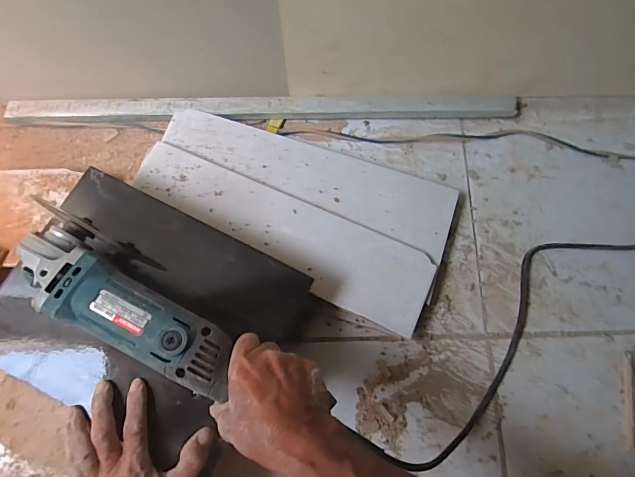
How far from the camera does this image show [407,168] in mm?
550

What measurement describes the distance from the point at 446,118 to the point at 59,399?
1.913 ft

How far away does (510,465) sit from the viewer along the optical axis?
445 millimetres

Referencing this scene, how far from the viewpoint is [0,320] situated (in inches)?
16.54

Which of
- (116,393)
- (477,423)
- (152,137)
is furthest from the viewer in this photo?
(152,137)

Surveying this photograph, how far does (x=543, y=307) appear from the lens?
491 mm

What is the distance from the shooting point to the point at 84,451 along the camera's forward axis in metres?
0.370

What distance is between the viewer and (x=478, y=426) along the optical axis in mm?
459

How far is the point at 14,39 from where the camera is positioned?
0.533m

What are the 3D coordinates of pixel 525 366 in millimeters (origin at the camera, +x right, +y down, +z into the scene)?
(258, 158, 475)

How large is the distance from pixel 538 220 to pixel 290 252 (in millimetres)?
339

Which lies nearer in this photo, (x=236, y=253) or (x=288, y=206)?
(x=236, y=253)

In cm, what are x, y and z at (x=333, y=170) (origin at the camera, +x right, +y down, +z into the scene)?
(2.2, -9.1, 52.5)

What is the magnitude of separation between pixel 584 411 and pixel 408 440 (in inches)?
8.58

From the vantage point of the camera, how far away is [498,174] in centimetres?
54.5

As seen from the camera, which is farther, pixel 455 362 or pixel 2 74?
pixel 2 74

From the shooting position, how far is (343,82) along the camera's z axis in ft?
1.788

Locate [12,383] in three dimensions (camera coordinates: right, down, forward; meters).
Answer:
(-0.317, 0.151, 0.413)

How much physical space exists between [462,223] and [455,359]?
179 millimetres

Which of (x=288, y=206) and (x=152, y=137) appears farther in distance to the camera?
(x=152, y=137)

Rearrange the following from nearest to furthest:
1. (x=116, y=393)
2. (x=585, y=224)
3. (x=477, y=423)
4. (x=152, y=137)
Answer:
(x=116, y=393)
(x=477, y=423)
(x=585, y=224)
(x=152, y=137)

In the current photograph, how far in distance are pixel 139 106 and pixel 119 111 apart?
0.095 ft

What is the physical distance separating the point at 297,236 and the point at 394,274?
0.423 feet
